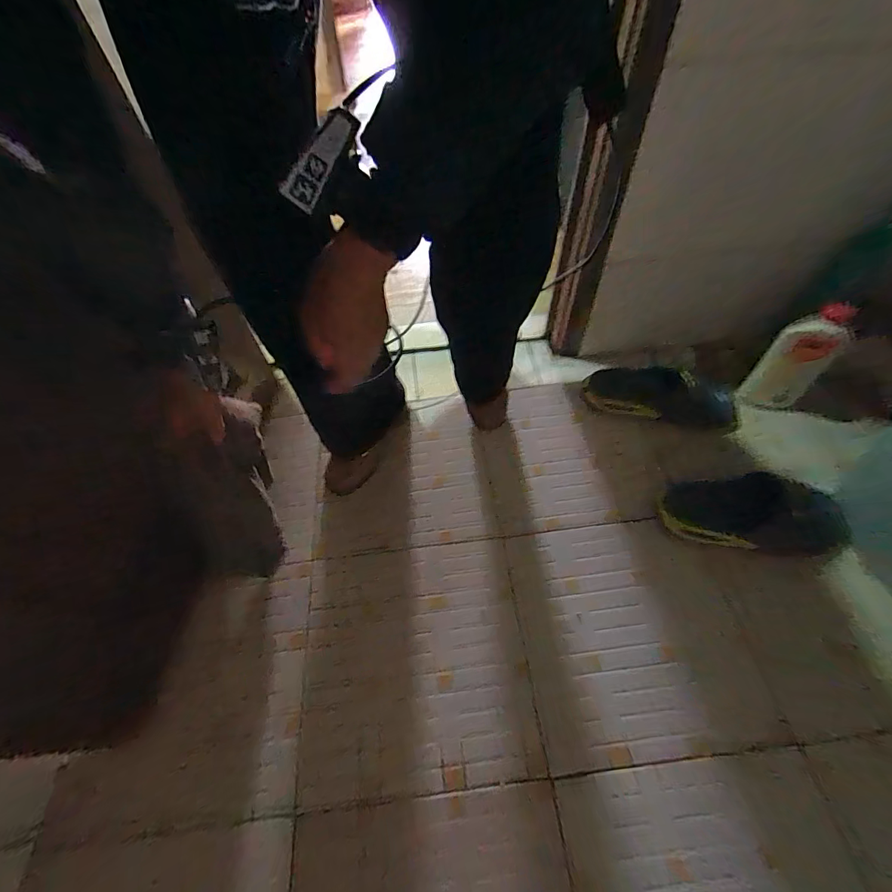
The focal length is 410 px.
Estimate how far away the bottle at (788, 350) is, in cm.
65.2
